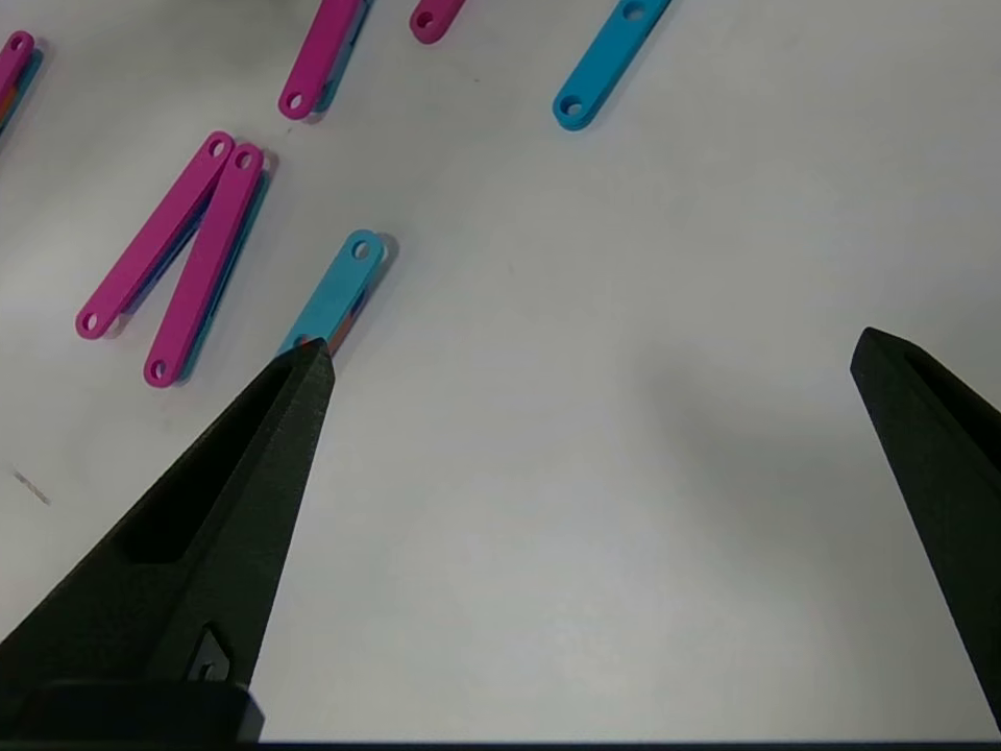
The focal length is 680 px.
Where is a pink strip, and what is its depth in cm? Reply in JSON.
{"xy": [214, 246], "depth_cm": 33.4}
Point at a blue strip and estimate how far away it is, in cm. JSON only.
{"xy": [570, 111], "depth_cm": 30.2}
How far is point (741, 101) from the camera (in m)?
0.282
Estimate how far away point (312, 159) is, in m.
0.342
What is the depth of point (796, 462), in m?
0.248
